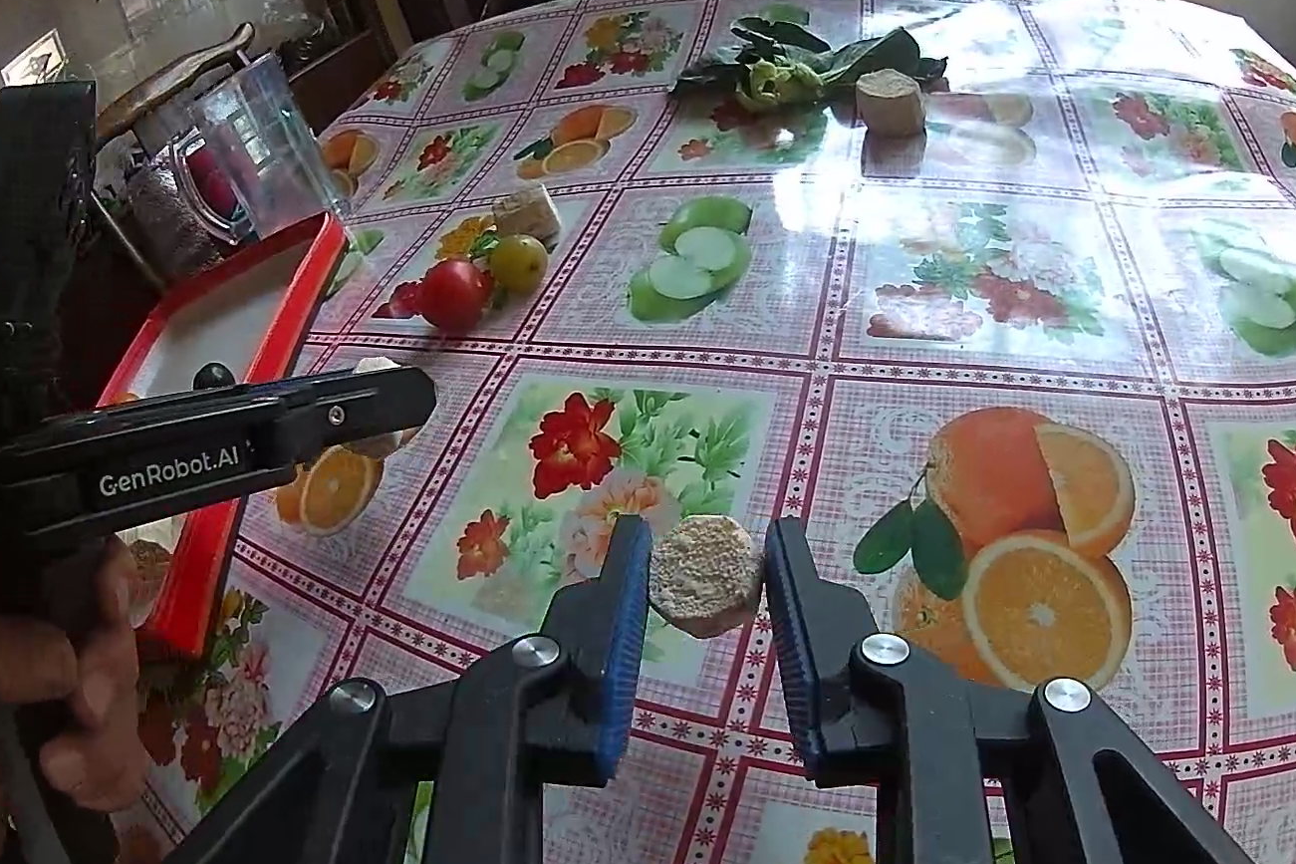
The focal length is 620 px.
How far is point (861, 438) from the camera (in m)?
0.18
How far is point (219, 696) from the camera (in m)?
0.15
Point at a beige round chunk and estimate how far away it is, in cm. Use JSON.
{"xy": [706, 569], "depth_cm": 11.8}
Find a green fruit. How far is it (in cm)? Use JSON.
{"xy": [712, 209], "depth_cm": 28.4}
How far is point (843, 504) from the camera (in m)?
0.17
